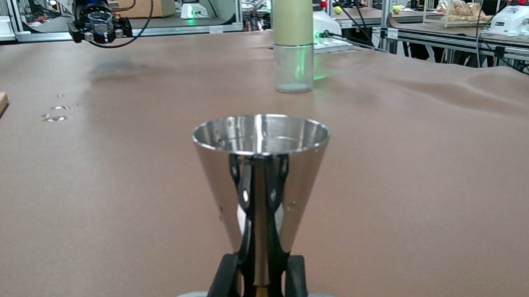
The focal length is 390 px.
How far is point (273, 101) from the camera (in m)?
0.64
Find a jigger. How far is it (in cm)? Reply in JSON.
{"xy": [260, 159], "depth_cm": 11.3}
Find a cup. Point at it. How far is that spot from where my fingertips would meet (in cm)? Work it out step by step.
Where the fingertips would meet: pixel (262, 277), depth: about 16.4 cm
Cup: pixel (293, 60), depth: about 67.5 cm
Forward = object depth - fingertip depth = 67.5 - 16.4 = 51.1 cm
Right of the fingertips: about 2.3 cm
Down from the fingertips: about -18.7 cm
Straight-line distance = sqrt(forward^2 + right^2 + down^2) = sqrt(51.1^2 + 2.3^2 + (-18.7)^2) = 54.5 cm
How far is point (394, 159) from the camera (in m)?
0.41
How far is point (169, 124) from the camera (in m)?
0.53
